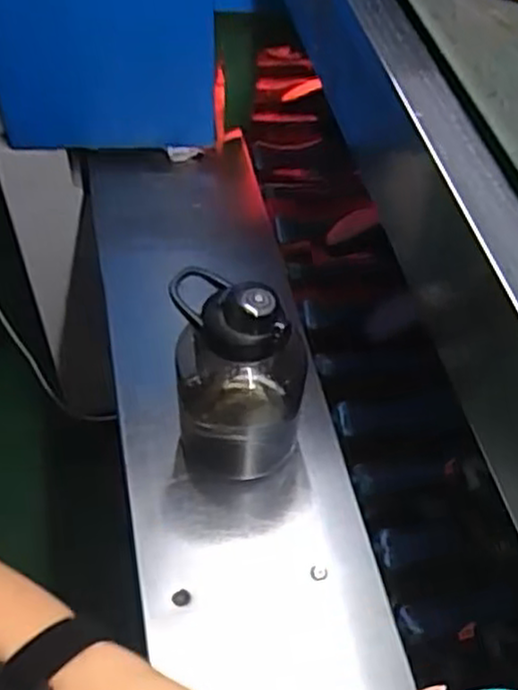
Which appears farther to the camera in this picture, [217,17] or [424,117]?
[217,17]

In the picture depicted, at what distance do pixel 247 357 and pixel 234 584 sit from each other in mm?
238

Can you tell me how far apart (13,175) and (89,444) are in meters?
0.543

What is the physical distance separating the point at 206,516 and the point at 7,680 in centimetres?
45.1

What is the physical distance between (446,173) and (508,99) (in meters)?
0.122

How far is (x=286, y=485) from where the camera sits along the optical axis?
0.773 meters

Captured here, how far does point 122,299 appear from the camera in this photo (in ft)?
3.315

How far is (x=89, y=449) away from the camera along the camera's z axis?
59.06 inches

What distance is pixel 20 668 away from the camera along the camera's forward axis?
308 mm

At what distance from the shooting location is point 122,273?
3.422ft

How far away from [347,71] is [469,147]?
0.895 feet

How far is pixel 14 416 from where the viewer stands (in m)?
1.553

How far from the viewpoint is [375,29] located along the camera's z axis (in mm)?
582

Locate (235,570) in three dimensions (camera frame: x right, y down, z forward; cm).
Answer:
(-2.3, 23.6, 71.7)

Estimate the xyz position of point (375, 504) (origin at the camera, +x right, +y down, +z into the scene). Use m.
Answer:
(0.142, 0.196, 0.831)

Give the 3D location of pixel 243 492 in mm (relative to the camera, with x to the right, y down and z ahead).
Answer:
(-15, 165, 768)

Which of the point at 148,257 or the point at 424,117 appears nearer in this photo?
the point at 424,117

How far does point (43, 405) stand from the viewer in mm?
1569

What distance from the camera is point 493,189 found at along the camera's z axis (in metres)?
0.432

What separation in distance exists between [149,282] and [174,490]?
0.351m
